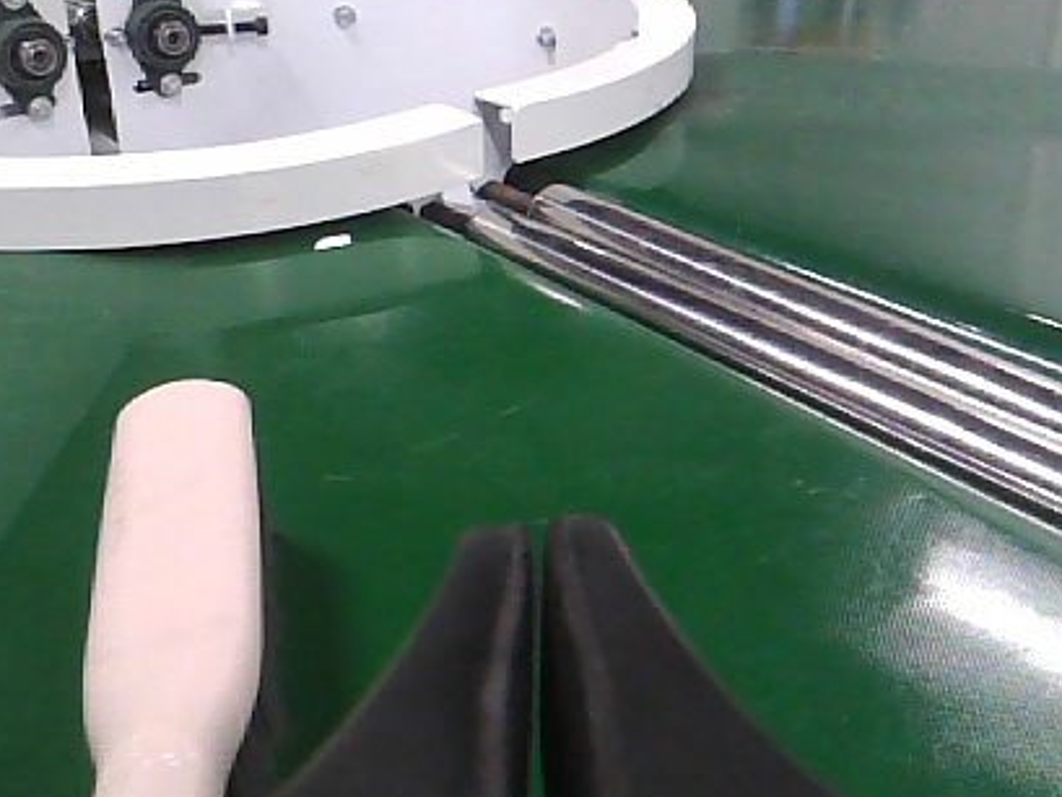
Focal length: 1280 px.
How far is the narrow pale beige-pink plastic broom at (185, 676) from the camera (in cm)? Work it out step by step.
True span ≈ 3.8 cm
Edges: (84, 664), (257, 685)
Span in pixels = √((257 − 84)² + (685 − 664)²) = 174 px
Depth = focal length × true span / span in pixels = 1280 × 3.8 / 174 = 28.0 cm
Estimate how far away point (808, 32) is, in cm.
99.5
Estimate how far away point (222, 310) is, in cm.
54.9
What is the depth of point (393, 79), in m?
1.121
